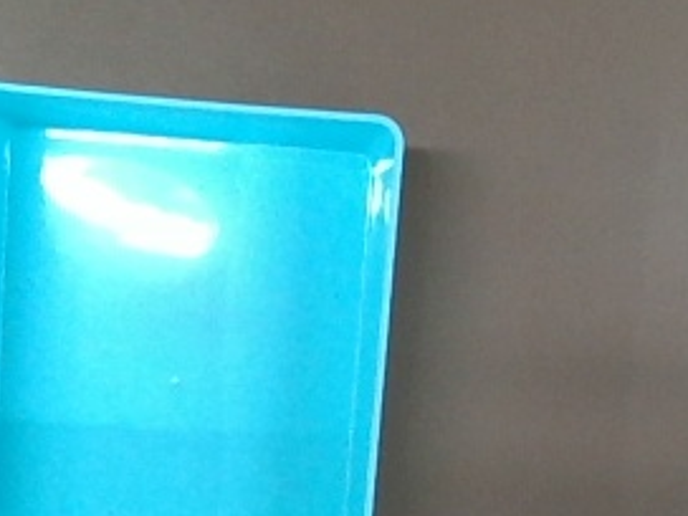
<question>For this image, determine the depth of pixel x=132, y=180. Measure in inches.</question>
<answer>I'd estimate 23.9 in.</answer>
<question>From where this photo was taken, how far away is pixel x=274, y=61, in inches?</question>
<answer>I'd say 24.0 in.</answer>
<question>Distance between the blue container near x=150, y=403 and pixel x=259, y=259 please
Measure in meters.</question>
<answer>0.112 m or so.</answer>
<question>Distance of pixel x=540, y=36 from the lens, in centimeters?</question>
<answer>The depth is 61.0 cm.</answer>
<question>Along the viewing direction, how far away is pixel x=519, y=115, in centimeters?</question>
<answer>I'd say 61.0 cm.</answer>
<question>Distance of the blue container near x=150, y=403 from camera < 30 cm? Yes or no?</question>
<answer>No.</answer>
